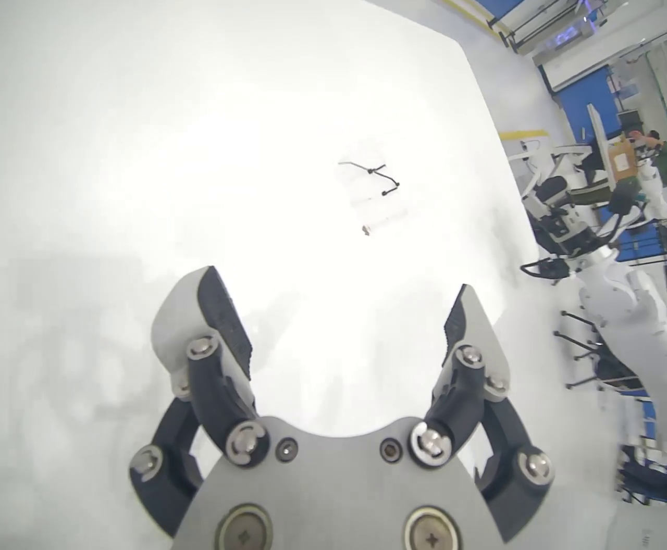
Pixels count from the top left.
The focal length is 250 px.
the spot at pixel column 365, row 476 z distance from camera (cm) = 5.2
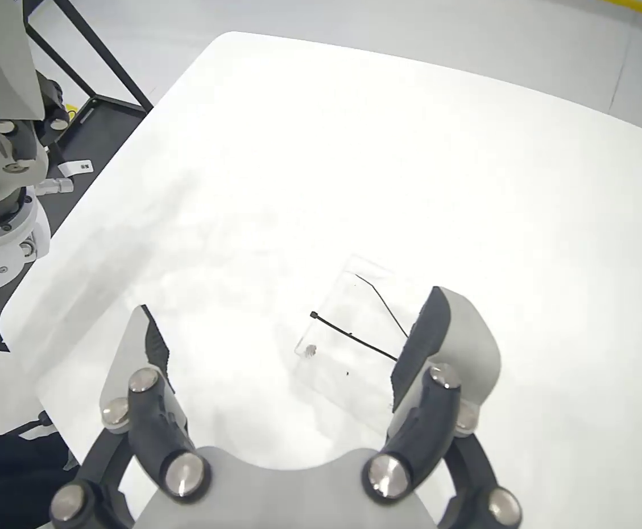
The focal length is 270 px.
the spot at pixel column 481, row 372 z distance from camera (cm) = 8.0
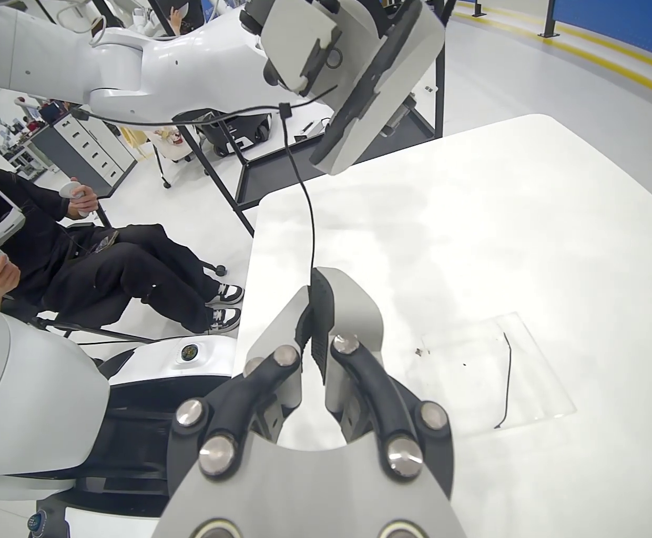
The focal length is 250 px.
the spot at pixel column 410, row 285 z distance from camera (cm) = 33.2
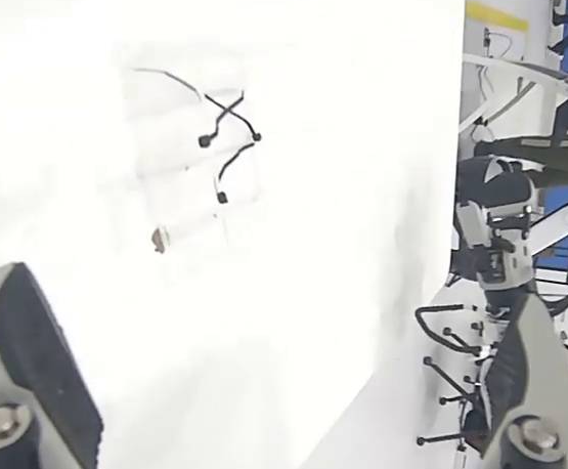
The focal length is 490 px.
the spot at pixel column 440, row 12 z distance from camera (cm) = 57.8
